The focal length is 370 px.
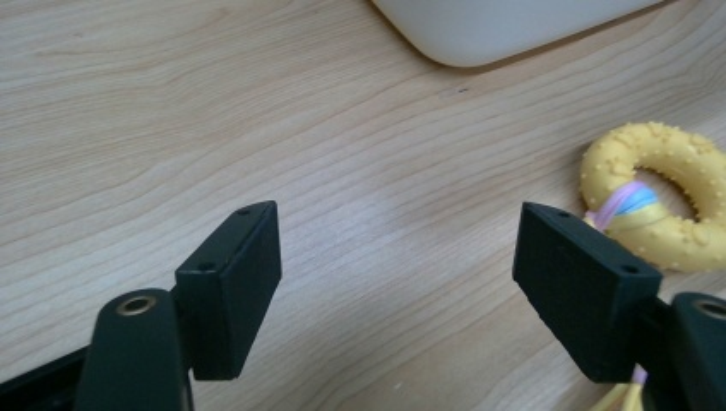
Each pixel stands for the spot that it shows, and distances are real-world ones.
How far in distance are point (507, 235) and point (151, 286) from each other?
0.140 metres

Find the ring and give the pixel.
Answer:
(660,197)

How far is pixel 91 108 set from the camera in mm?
174

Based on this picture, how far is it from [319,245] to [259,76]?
0.100 metres

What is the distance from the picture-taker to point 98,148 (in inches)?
6.44

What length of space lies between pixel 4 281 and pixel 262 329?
0.314 ft

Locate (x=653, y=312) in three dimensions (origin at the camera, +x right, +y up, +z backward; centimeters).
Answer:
(5.2, -1.9, -6.6)

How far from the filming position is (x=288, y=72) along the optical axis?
0.635ft

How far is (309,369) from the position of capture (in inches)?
4.98

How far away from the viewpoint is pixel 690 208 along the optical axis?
0.537ft

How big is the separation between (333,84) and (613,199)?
136 mm

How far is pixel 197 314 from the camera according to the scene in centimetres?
6.9

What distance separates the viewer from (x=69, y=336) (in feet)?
0.414

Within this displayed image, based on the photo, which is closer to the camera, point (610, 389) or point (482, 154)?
point (610, 389)

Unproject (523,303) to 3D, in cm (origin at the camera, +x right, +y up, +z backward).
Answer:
(6.1, -3.7, -14.1)

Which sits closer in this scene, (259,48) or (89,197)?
(89,197)

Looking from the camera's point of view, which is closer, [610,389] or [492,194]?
[610,389]

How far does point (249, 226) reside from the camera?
8.4 cm
